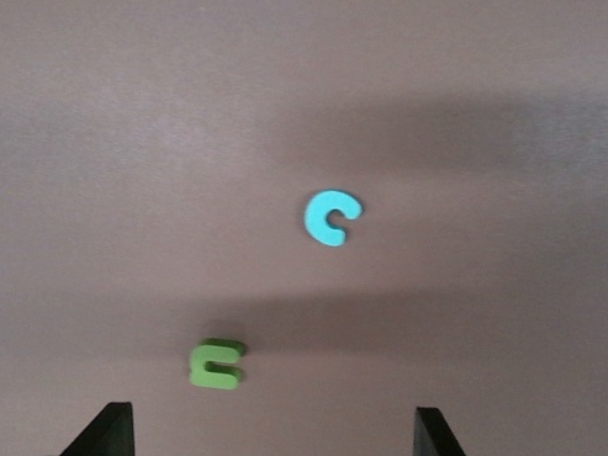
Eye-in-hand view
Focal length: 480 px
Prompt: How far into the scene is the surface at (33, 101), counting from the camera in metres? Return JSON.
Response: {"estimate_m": 0.219}

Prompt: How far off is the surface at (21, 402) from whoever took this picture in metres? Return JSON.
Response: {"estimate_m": 0.249}

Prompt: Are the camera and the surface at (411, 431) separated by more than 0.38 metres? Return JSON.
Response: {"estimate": false}

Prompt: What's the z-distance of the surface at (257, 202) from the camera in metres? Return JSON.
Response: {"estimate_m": 0.224}

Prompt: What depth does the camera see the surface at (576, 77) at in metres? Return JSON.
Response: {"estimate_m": 0.207}

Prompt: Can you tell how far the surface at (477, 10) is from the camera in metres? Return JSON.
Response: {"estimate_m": 0.203}

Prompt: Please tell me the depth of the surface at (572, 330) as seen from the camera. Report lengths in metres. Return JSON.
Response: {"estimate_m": 0.228}

